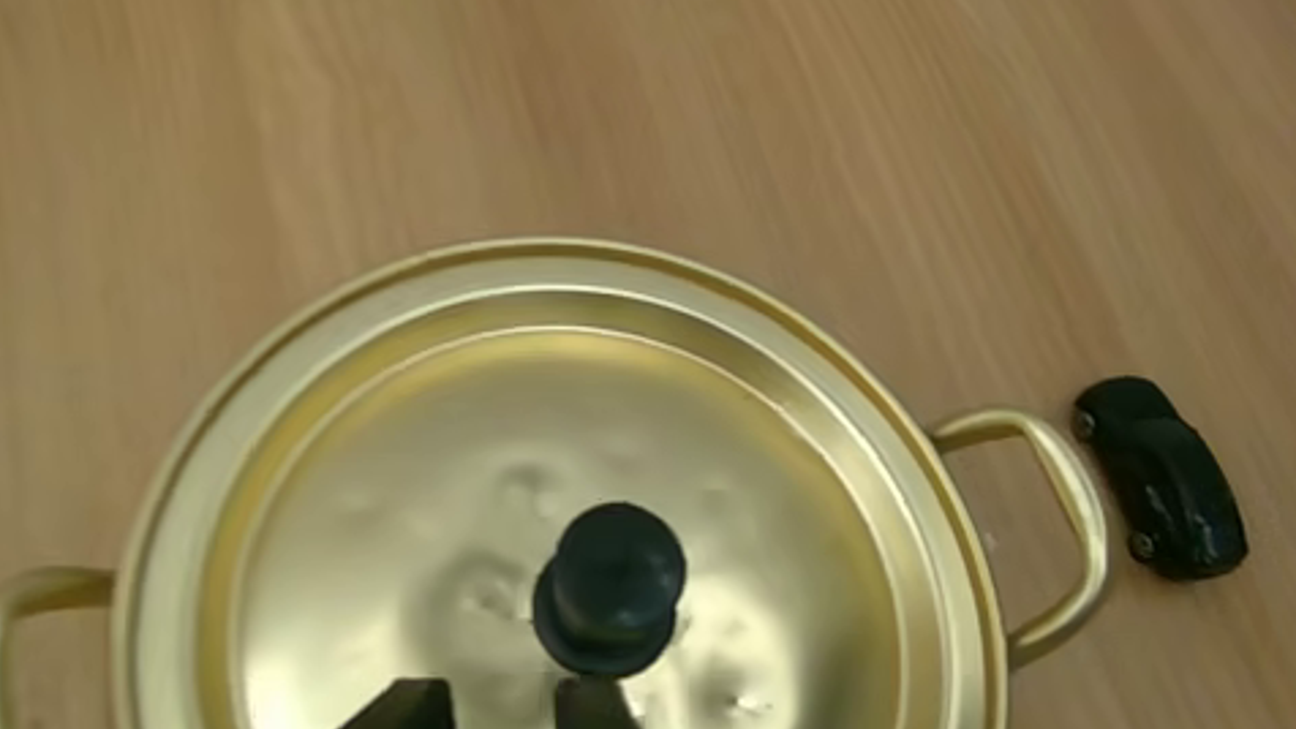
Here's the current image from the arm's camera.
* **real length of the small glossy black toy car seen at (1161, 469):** 6.7 cm.
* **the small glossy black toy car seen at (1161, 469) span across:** 3.0 cm.
